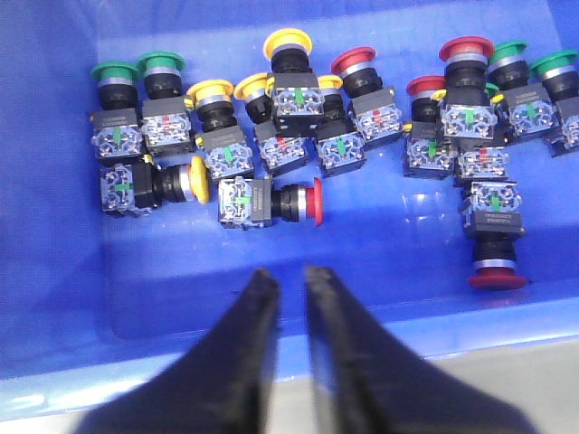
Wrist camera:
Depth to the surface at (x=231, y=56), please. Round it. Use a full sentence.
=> The range from the camera to the surface at (x=231, y=56) is 0.39 m.
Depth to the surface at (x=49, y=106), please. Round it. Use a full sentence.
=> The range from the camera to the surface at (x=49, y=106) is 0.29 m.
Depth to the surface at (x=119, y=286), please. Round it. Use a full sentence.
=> The range from the camera to the surface at (x=119, y=286) is 0.34 m.
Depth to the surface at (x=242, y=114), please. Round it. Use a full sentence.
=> The range from the camera to the surface at (x=242, y=114) is 0.36 m.
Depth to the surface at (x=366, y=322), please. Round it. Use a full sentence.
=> The range from the camera to the surface at (x=366, y=322) is 0.09 m.
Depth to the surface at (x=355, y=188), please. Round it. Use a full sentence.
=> The range from the camera to the surface at (x=355, y=188) is 0.36 m.
